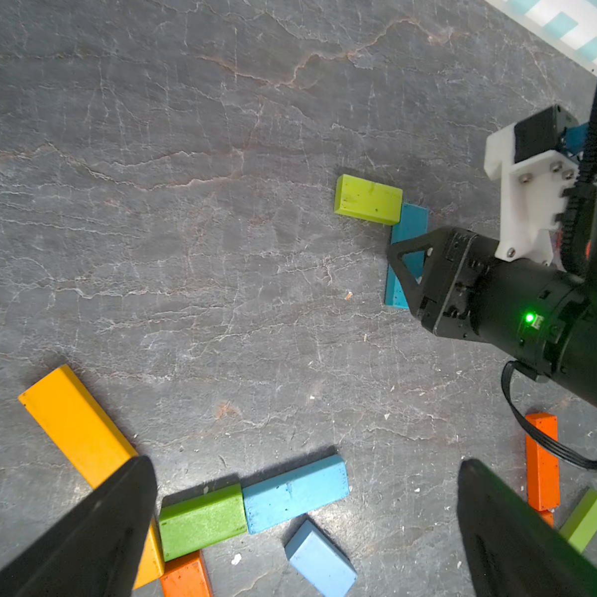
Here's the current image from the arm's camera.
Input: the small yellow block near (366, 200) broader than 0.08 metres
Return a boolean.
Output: False
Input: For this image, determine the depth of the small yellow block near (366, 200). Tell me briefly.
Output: The camera sees the small yellow block near (366, 200) at a depth of 294 millimetres.
